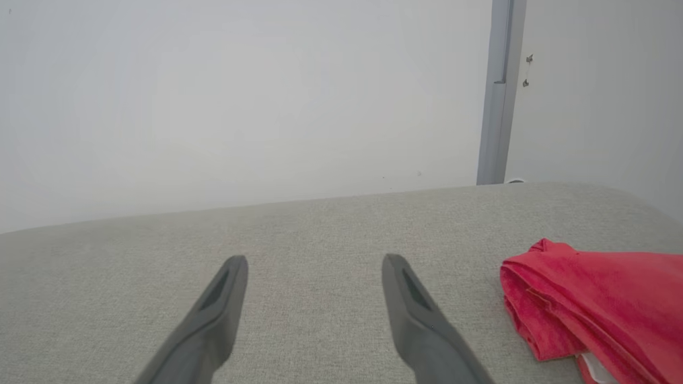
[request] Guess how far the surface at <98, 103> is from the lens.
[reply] Around 581 millimetres
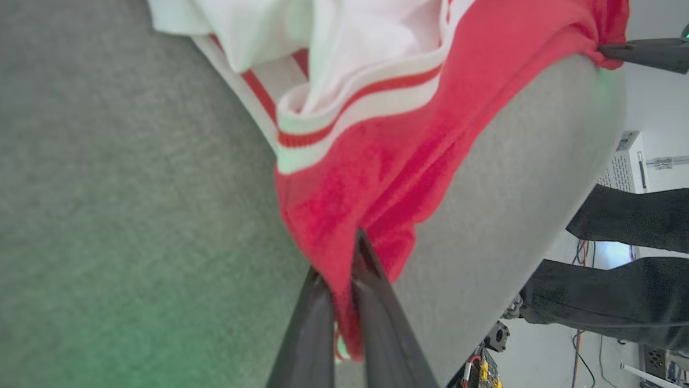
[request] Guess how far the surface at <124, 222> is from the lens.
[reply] Around 93 millimetres
